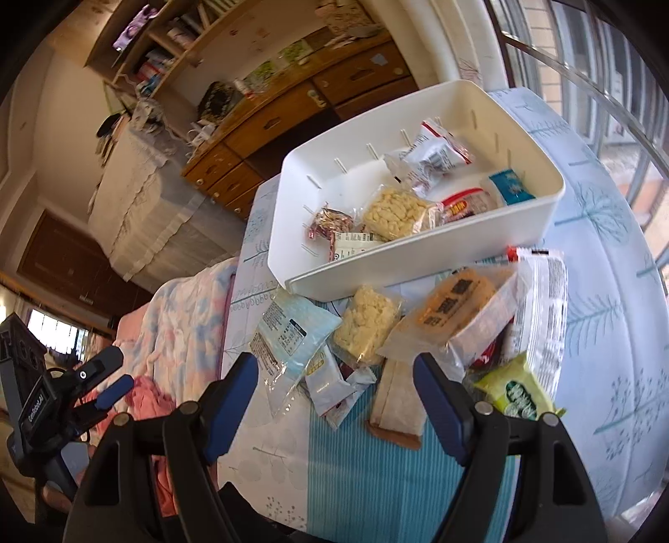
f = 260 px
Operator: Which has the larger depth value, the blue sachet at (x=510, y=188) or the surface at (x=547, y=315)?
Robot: the blue sachet at (x=510, y=188)
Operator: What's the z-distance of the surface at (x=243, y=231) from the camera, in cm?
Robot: 154cm
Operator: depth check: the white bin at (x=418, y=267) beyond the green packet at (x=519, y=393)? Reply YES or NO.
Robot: YES
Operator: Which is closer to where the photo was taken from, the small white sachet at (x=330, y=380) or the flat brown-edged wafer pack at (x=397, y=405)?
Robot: the flat brown-edged wafer pack
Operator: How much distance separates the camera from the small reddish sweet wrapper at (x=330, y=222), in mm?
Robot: 335mm
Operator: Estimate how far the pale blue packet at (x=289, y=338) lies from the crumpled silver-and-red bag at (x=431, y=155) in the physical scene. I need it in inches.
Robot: 11in
